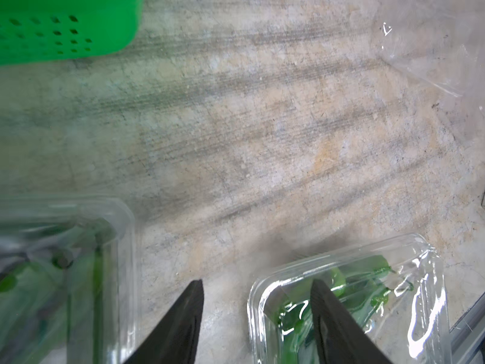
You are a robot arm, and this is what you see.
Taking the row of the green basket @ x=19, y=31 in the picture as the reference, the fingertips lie below it.
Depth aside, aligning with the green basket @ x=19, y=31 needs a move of 0.123 metres left and 0.104 metres up.
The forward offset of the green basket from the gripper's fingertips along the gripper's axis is 0.063 metres.
